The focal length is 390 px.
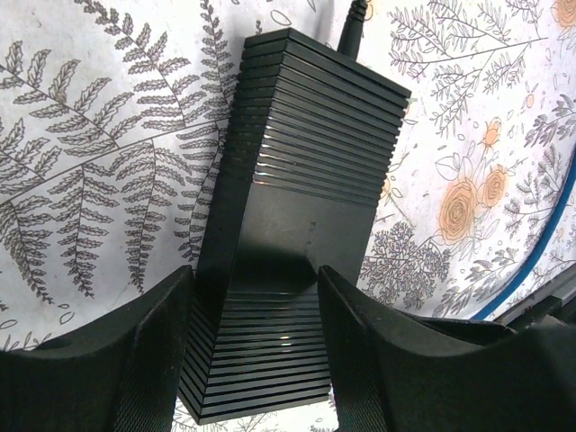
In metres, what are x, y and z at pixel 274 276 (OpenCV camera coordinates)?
(-0.005, 0.022, 0.141)

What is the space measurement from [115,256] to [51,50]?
6.7cm

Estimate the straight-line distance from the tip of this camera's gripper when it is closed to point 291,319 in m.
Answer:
0.024

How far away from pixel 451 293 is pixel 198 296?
19.6 centimetres

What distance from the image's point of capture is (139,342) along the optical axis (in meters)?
0.078

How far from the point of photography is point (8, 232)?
11.1 cm

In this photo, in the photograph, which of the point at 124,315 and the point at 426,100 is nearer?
the point at 124,315

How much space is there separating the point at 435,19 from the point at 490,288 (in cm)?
20.3

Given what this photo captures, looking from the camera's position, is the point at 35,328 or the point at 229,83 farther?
the point at 229,83

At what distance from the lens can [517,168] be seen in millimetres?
287

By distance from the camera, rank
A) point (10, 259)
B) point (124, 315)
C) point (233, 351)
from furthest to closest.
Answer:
point (233, 351) > point (10, 259) > point (124, 315)

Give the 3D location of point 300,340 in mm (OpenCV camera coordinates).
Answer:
(5, 49, 154)

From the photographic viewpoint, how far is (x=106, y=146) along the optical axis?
0.122 m

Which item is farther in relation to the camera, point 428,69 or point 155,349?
point 428,69

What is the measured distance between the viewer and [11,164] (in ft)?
0.352

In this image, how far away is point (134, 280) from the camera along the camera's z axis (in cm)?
13.7

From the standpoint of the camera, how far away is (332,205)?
14.9 cm

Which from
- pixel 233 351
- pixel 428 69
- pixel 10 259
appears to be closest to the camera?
pixel 10 259

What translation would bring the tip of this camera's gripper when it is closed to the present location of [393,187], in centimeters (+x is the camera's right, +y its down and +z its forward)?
(6.9, -3.5, 6.3)

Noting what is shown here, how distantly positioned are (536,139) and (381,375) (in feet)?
0.946

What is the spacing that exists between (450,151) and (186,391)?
194 mm

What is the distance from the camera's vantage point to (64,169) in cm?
11.6

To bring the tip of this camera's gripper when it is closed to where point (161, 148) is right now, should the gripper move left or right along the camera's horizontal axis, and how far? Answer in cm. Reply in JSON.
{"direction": "left", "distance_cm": 3.2}

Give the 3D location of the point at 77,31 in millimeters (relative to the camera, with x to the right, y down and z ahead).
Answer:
(-63, -55, 111)

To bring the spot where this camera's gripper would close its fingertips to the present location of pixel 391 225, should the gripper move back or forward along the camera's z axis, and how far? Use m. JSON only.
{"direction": "forward", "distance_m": 0.068}

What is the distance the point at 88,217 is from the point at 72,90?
40 millimetres

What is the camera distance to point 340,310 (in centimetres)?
10.7
